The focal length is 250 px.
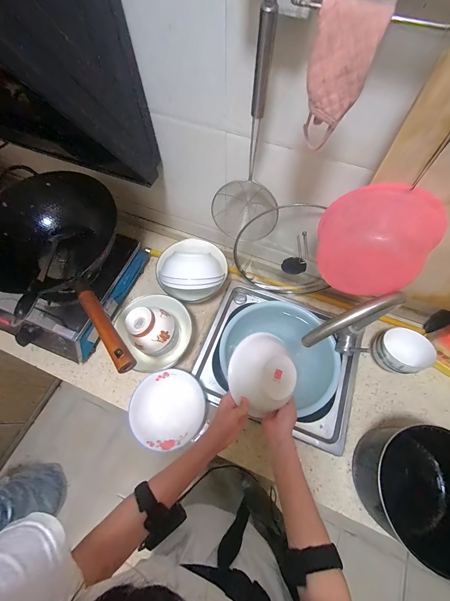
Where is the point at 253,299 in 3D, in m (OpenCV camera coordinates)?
(0.091, -0.002, 0.783)

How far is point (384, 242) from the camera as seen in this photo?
1.273ft

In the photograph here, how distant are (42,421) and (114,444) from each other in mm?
431

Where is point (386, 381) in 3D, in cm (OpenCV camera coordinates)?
(43.4, 21.6, 66.5)

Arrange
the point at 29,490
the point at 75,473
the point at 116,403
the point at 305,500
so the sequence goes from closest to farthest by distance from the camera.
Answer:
the point at 305,500, the point at 116,403, the point at 29,490, the point at 75,473

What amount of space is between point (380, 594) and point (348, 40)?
5.975 ft

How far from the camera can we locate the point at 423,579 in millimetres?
1028

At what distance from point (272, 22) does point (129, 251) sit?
0.563m

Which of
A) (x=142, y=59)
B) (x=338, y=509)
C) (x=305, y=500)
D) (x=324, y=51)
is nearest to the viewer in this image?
(x=324, y=51)

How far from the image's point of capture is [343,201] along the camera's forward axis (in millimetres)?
415

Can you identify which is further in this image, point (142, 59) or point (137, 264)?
point (137, 264)

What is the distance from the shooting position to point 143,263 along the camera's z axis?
31.55 inches

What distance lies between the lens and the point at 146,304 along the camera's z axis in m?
0.656

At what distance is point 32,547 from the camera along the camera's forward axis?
283 millimetres

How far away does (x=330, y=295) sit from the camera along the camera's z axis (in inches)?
28.77

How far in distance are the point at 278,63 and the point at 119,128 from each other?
1.062 ft

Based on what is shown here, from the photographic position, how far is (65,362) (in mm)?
696

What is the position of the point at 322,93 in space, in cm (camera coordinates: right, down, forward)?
(10.8, -22.8, 27.3)

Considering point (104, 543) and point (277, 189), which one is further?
point (277, 189)

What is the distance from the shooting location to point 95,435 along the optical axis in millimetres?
1358

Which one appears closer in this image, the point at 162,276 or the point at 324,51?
the point at 324,51

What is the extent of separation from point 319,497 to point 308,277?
556 millimetres

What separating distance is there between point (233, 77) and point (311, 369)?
68.7 centimetres
